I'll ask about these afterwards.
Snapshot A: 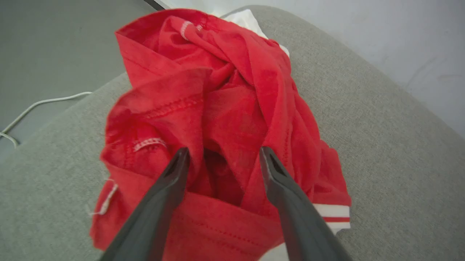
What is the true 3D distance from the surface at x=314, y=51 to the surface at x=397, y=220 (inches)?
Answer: It's about 9.1 inches.
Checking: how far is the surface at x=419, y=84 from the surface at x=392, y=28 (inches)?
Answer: About 4.5 inches apart.
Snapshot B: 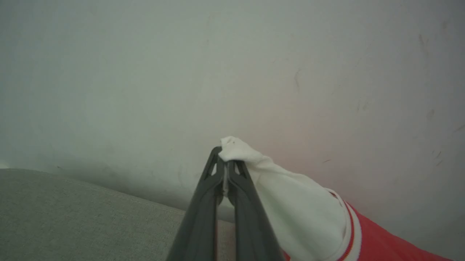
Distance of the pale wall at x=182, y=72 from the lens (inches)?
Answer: It's 9.6 inches away.
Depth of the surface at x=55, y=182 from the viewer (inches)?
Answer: Estimated at 10.4 inches.
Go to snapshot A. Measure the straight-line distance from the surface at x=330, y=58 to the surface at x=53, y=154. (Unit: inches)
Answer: Best guess: 14.5 inches.
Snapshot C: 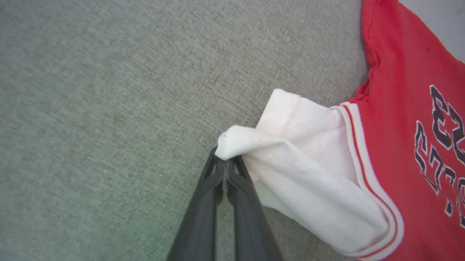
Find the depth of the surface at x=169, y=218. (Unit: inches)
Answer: Close to 3.8 inches.
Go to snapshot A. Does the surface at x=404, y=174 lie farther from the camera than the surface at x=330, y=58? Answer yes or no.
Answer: No
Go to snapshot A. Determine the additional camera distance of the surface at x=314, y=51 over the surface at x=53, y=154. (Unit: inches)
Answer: About 3.6 inches further away.
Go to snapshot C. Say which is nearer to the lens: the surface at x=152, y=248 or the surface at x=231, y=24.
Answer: the surface at x=152, y=248
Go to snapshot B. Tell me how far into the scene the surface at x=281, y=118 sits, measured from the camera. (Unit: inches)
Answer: The camera is 10.3 inches from the surface at x=281, y=118.
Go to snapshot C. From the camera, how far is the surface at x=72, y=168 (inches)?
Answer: Close to 3.4 inches.
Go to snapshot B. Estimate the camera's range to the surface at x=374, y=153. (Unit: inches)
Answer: Maybe 10.7 inches.
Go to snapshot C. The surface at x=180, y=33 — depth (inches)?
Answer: Estimated at 4.2 inches.
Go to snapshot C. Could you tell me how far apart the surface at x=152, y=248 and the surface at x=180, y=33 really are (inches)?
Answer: Around 4.8 inches.
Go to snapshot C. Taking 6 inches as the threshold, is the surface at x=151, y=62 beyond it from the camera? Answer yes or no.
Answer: No
